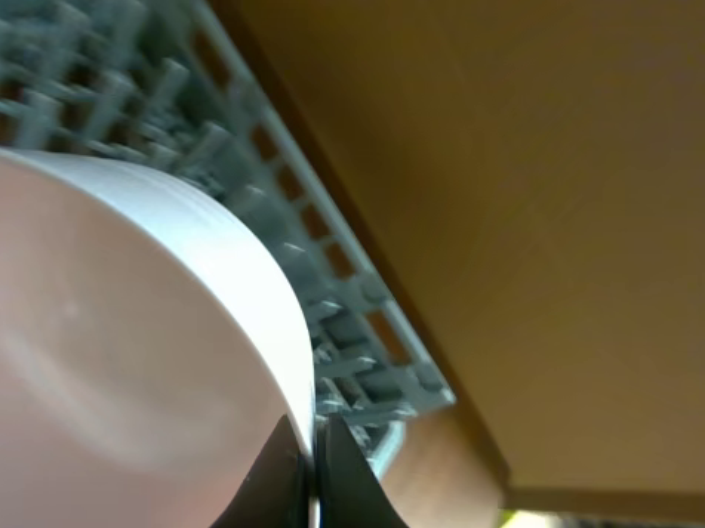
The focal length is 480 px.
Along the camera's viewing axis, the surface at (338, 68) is 19.6 in out.
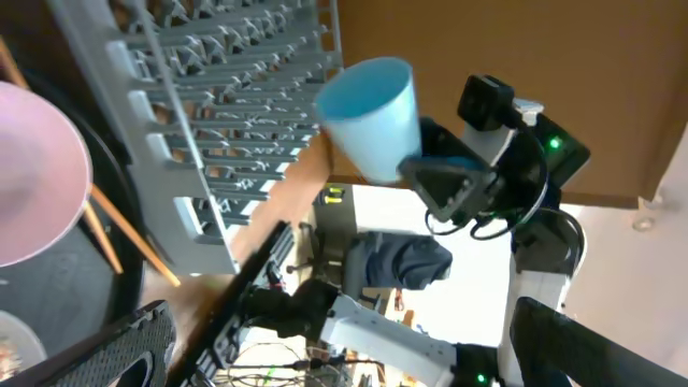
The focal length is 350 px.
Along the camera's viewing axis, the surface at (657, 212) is 87.4 in out.
